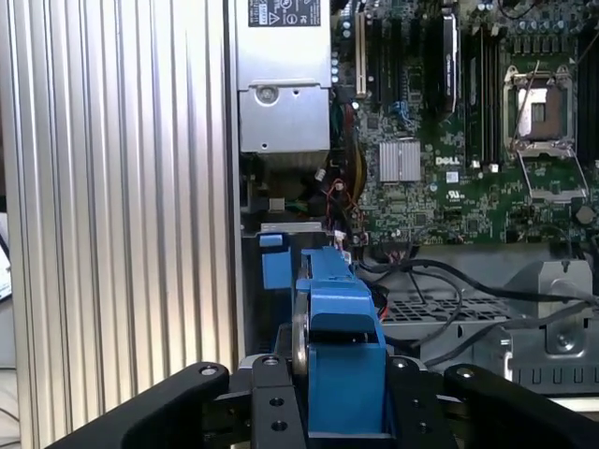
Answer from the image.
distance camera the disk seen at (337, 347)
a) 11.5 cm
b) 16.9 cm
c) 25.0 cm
a

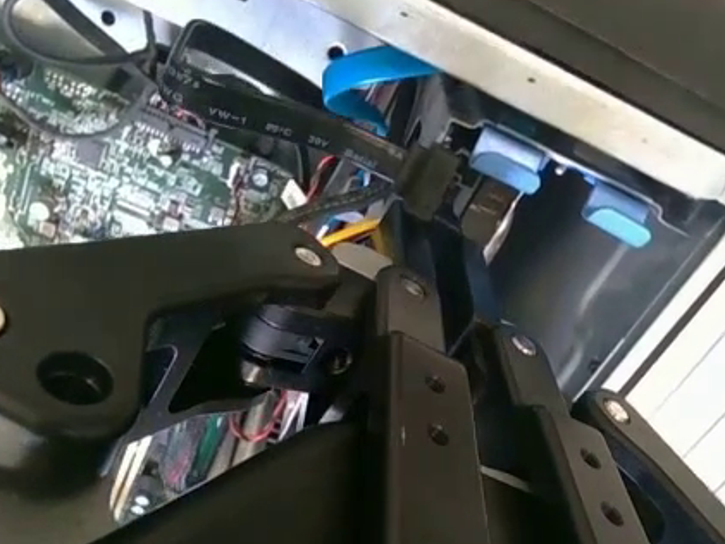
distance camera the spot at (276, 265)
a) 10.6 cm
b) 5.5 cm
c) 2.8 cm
a

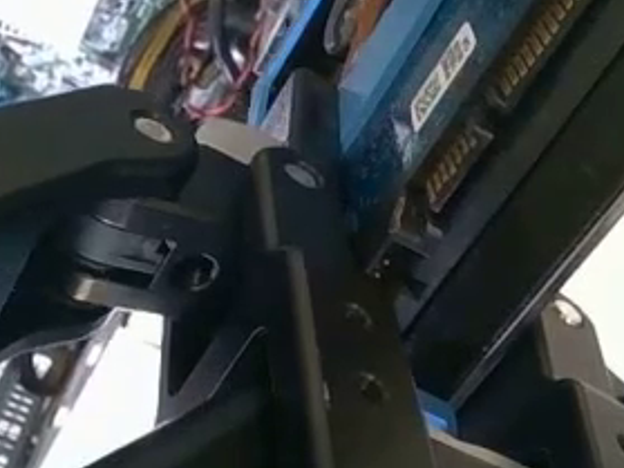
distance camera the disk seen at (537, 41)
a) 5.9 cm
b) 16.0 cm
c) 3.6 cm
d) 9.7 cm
d

